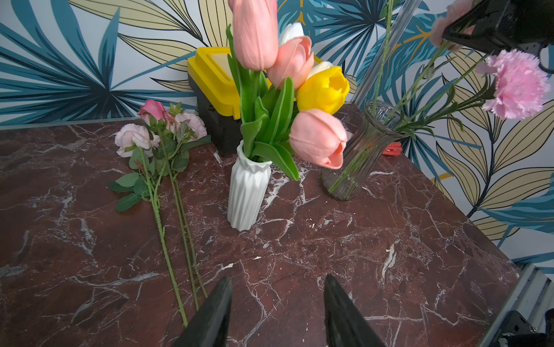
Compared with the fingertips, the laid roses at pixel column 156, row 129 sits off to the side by 25.8 cm to the left.
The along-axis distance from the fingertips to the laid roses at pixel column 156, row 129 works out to 34.9 cm.
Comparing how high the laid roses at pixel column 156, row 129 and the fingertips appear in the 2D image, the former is higher.
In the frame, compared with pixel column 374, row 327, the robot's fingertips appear higher.
